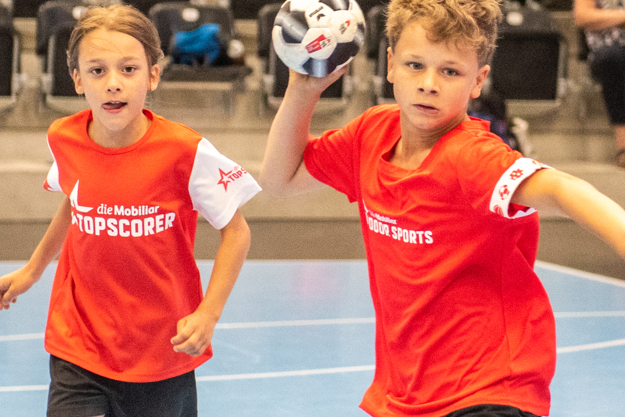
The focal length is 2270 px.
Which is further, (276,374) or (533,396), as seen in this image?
(276,374)

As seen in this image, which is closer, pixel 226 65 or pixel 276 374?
pixel 276 374

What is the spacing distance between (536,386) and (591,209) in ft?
2.31

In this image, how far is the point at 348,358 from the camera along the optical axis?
9217 millimetres

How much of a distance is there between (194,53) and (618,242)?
13.7 meters

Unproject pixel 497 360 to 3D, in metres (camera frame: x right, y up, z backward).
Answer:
(0.34, -0.28, -4.18)

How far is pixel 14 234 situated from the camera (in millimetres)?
15289

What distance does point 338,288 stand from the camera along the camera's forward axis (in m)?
12.2

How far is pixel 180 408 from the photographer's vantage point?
512cm

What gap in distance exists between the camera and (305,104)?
4638 mm

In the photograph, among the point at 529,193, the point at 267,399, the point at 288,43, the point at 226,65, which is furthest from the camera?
the point at 226,65

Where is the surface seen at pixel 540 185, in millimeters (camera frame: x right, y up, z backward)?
(380, 38, -3789)

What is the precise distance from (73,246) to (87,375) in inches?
12.3

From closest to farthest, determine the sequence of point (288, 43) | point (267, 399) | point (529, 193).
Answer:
point (529, 193) < point (288, 43) < point (267, 399)

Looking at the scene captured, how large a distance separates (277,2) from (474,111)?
10.2 ft

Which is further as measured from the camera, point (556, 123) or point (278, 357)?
point (556, 123)

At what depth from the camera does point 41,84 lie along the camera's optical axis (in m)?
17.6

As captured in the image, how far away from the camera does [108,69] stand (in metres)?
5.03

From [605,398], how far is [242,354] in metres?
1.77

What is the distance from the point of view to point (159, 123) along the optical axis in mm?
5259

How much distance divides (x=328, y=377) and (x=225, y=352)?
0.86m

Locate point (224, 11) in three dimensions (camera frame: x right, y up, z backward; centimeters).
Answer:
(-69, 155, -1785)

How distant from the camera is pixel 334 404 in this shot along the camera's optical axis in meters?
7.93
